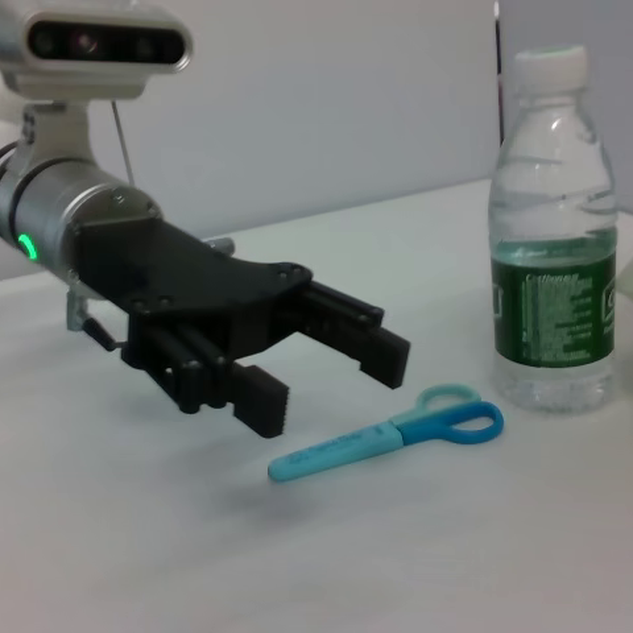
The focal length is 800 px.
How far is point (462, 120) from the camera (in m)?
0.856
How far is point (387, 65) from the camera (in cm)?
81.6
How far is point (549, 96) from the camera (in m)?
0.360
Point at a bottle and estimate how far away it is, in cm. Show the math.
Pixel: (551, 231)
Opposite edges: (553, 50), (553, 410)
Size in the image = 410 - 50 = 360 px
Physical size ≈ 17.3 cm
Depth = focal length × physical size / size in the image = 800 × 17.3 / 360 = 38.4 cm
